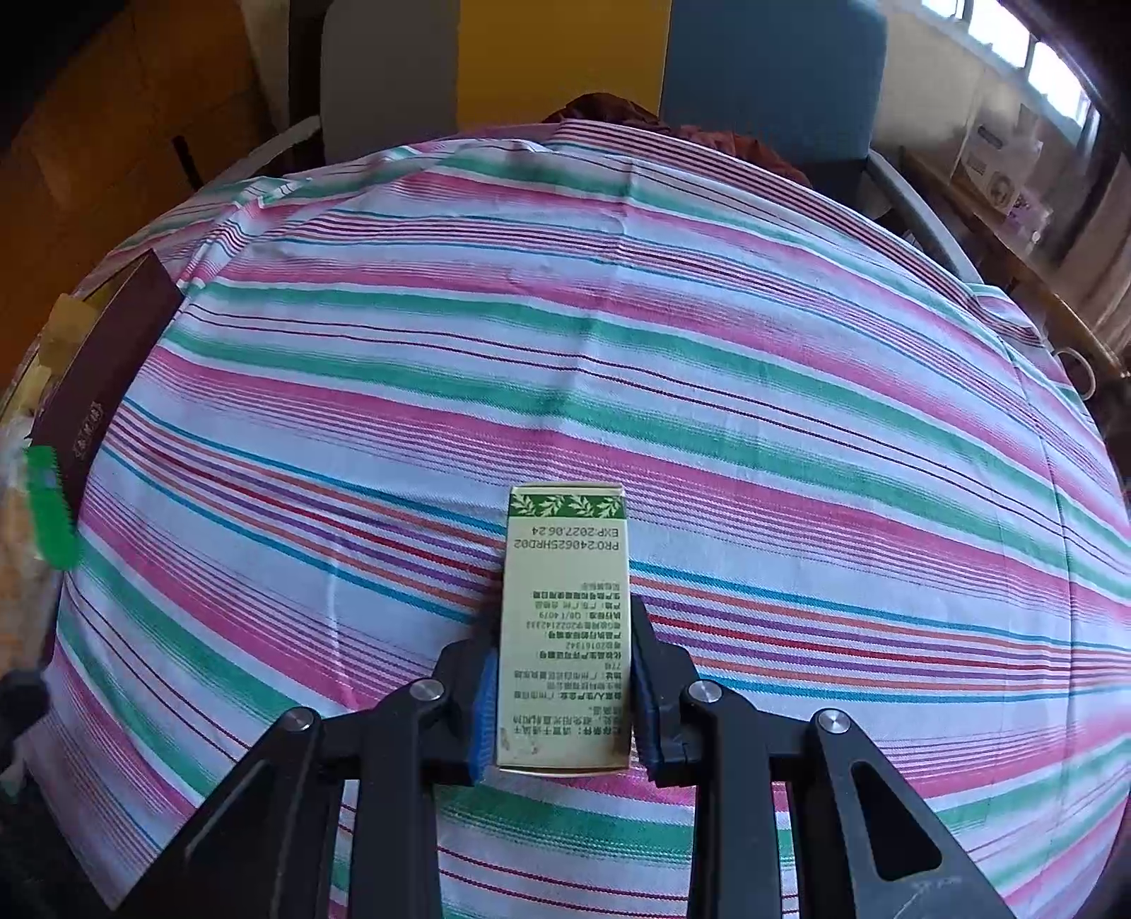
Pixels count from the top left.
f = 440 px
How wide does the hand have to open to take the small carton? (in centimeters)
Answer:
Just about 3.0 cm.
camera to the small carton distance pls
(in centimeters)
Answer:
Roughly 9.7 cm.
